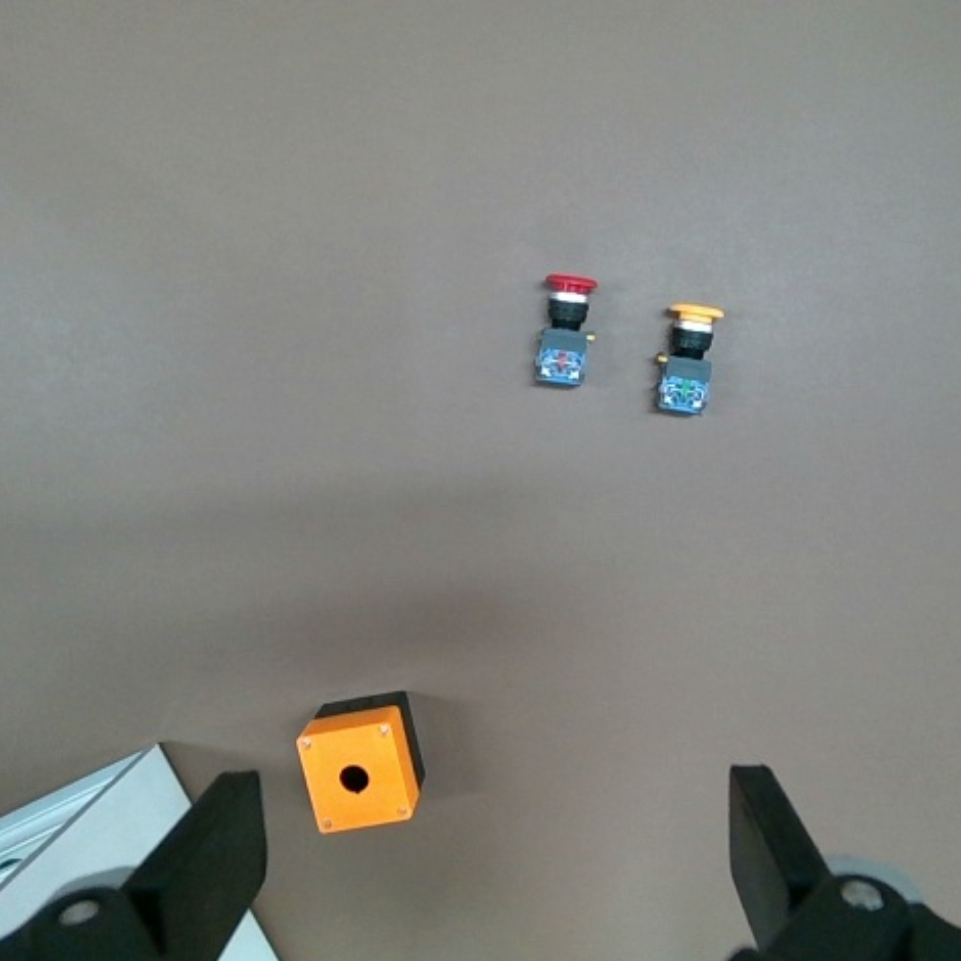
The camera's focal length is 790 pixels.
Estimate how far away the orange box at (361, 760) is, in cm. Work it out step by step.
Actual size ≈ 9.5 cm
Opposite edges: (349, 700), (374, 824)
Size in pixels = √((374 − 349)² + (824 − 700)²) = 126 px
Depth = focal length × actual size ÷ size in pixels = 790 × 9.5 ÷ 126 = 59.6 cm
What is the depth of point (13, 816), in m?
0.634
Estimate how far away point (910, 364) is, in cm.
59.2
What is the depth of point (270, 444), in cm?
61.0
